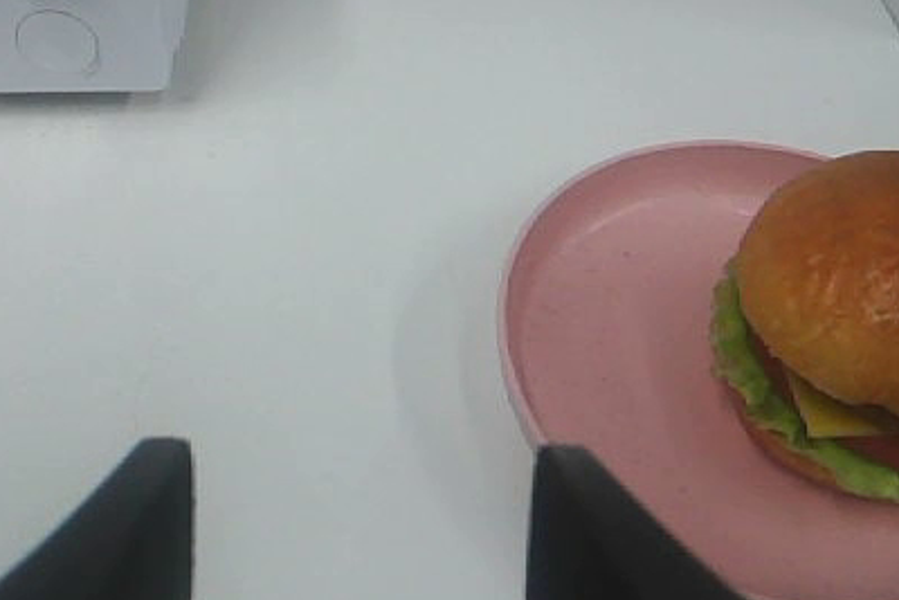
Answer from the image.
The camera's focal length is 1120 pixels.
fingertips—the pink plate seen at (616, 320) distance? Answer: 0.325 meters
